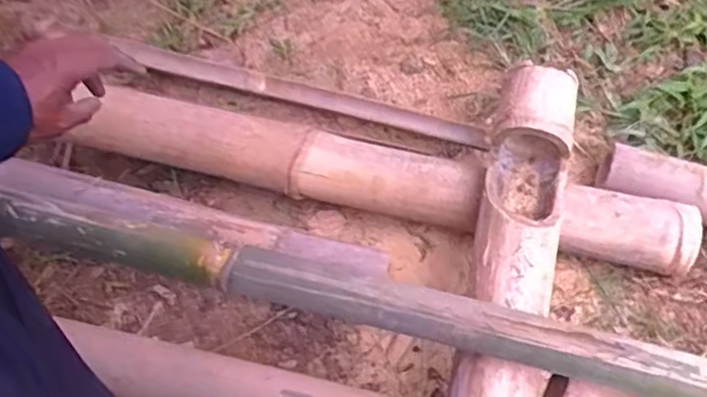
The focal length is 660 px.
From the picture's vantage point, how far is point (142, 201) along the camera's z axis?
0.804 metres

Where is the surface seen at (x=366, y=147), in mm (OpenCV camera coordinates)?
(16, -64, 831)

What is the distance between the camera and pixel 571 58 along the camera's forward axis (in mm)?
976

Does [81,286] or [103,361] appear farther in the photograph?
[81,286]

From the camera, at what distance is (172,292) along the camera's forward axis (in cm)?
82.1

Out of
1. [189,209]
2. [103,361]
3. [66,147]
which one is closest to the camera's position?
[103,361]

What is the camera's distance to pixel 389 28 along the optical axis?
101.0 cm

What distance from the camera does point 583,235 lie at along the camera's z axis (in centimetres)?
78.6

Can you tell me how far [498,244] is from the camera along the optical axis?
2.258 ft

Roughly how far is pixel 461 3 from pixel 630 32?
0.865 feet

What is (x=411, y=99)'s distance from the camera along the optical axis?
3.122 ft

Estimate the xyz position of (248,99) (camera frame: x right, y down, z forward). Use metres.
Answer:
(-0.149, -0.141, 0.939)

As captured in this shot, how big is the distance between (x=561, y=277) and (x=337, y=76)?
436mm

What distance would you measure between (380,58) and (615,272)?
0.455 metres

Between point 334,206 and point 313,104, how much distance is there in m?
0.165

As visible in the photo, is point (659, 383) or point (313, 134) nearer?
point (659, 383)

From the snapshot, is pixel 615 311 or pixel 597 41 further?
pixel 597 41

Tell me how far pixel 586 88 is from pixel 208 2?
593 mm

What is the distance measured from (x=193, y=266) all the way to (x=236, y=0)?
0.557m

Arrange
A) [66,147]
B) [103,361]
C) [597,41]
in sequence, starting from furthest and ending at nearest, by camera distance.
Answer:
[597,41], [66,147], [103,361]

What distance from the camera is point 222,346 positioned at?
79.1 centimetres

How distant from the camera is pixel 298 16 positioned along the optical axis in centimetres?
102.4

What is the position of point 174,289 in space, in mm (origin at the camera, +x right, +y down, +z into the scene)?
(-221, 113, 821)
